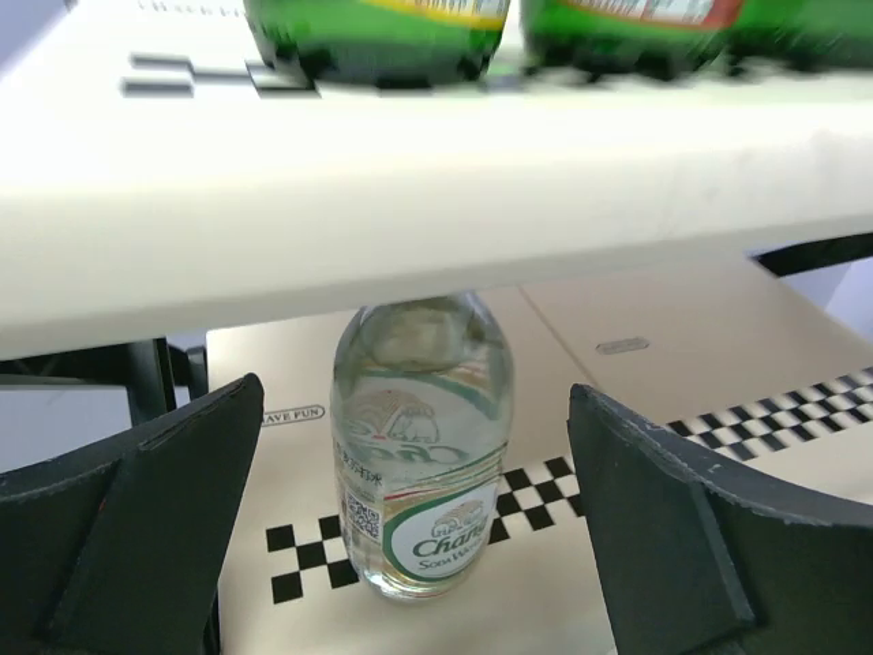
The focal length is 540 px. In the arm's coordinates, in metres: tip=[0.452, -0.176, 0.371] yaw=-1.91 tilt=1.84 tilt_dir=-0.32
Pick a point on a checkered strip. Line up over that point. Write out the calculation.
Checkered strip: at (538, 497)
Where the gripper would land: (409, 466)
Error right in the picture ≈ 0.065 m
Error up in the picture ≈ 0.062 m, after correcting for the viewing angle (in raw pixels, the point is below the landing spot)
Picture right, in the arm's axes = (cos(yaw), sin(yaw)) = (cos(-1.91), sin(-1.91)) = (-0.333, -0.943)
Picture up, in the arm's axes = (-sin(yaw), cos(yaw)) = (0.943, -0.333)
Move = error right * picture right + error up * picture up = 0.065 * (-0.333, -0.943) + 0.062 * (0.943, -0.333) = (0.037, -0.082) m
Target = tip + move = (0.452, -0.176) + (0.037, -0.082) = (0.489, -0.258) m
Length of the move = sqrt(0.037^2 + (-0.082)^2) = 0.090 m
Already lined up (within 0.02 m)? 0.090 >= 0.02, so no
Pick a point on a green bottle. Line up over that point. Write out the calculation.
Green bottle: at (662, 40)
Where the gripper would land: (409, 466)
Error right in the picture ≈ 0.059 m
Error up in the picture ≈ 0.044 m
Picture right, in the arm's axes = (cos(yaw), sin(yaw)) = (cos(-1.91), sin(-1.91)) = (-0.333, -0.943)
Picture up, in the arm's axes = (-sin(yaw), cos(yaw)) = (0.943, -0.333)
Move = error right * picture right + error up * picture up = 0.059 * (-0.333, -0.943) + 0.044 * (0.943, -0.333) = (0.022, -0.070) m
Target = tip + move = (0.452, -0.176) + (0.022, -0.070) = (0.474, -0.246) m
Length of the move = sqrt(0.022^2 + (-0.070)^2) = 0.073 m
Already lined up (within 0.02 m)? 0.073 >= 0.02, so no
